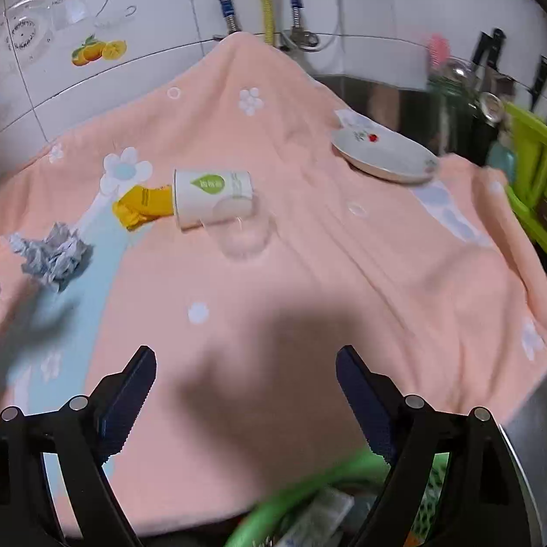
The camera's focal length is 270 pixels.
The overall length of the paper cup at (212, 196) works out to 84 mm.
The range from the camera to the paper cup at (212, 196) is 263 mm.
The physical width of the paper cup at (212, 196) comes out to 58 mm.
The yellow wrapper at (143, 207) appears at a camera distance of 305 mm.
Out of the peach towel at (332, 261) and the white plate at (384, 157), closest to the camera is the peach towel.
